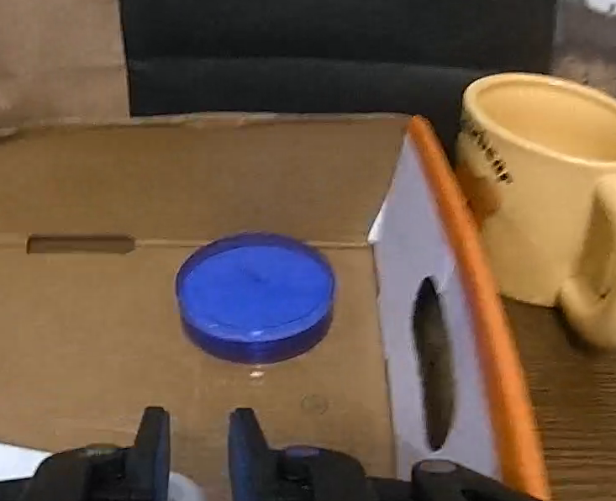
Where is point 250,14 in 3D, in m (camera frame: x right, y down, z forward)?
(-0.029, -0.133, 0.336)

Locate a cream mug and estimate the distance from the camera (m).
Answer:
(555,188), 0.239 m

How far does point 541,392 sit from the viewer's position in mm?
234

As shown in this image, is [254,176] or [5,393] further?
[254,176]

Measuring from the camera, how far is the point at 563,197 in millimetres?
240

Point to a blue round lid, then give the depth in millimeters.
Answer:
(254, 293), 254 millimeters

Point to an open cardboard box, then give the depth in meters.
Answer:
(471,239), 0.193 meters

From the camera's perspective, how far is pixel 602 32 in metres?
0.32

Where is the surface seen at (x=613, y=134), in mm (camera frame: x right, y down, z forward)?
(153, -57, 281)

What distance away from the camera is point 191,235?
302 mm

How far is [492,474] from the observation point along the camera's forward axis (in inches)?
5.37

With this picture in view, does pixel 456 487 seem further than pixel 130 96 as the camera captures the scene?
No

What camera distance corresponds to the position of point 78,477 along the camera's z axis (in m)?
0.08

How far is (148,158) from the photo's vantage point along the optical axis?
279 mm

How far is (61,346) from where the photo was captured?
246mm

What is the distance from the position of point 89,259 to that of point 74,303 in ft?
0.11

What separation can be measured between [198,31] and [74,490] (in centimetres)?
31.2

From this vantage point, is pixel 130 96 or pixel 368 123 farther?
pixel 130 96

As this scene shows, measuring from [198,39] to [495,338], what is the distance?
0.861ft

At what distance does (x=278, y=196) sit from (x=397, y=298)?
0.258 ft
